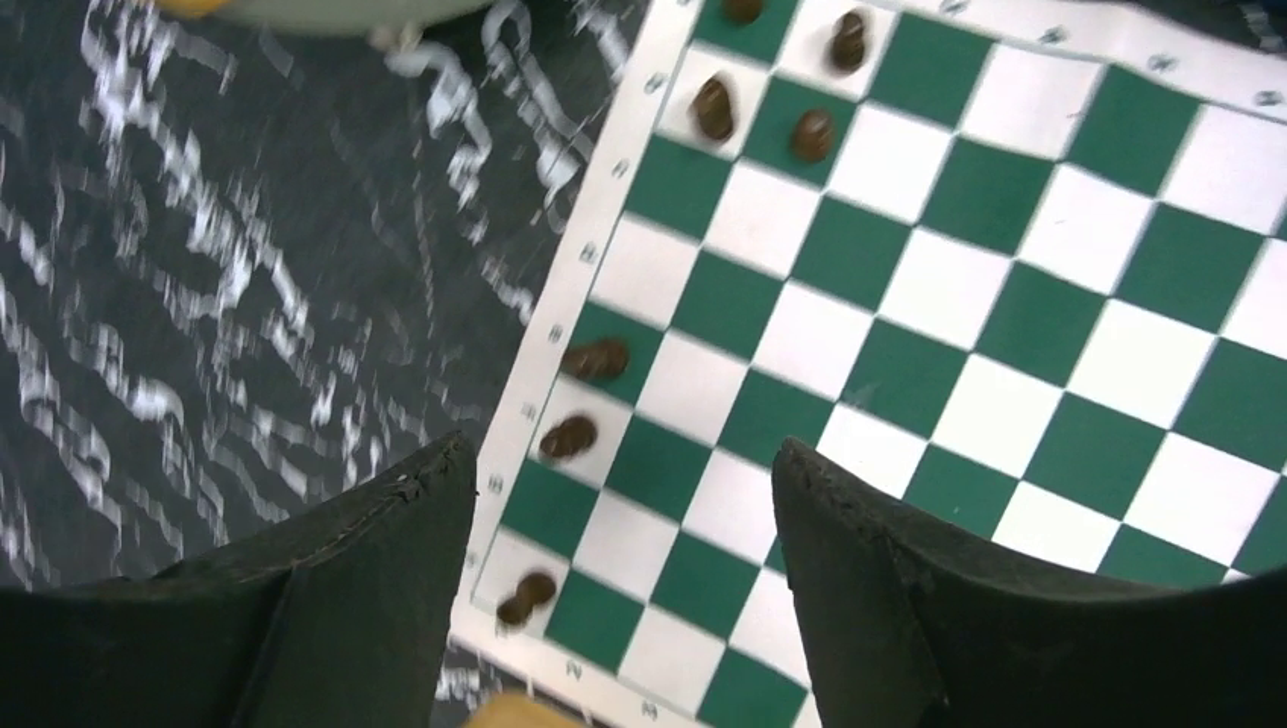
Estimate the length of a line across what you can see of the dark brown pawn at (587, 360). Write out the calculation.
Real span ~ 2.8 cm
Endpoints: (561, 362), (628, 357)
Apparent span = sqrt((628 - 561)**2 + (362 - 357)**2) = 67 px
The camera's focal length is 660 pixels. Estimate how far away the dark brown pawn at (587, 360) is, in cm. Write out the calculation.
Depth = focal length * real span / apparent span = 660 * 2.8 / 67 = 27.6 cm
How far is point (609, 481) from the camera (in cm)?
28.1
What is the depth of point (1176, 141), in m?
0.229
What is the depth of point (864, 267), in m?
0.254
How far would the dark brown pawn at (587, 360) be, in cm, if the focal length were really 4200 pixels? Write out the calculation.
Depth = focal length * real span / apparent span = 4200 * 2.8 / 67 = 175.5 cm
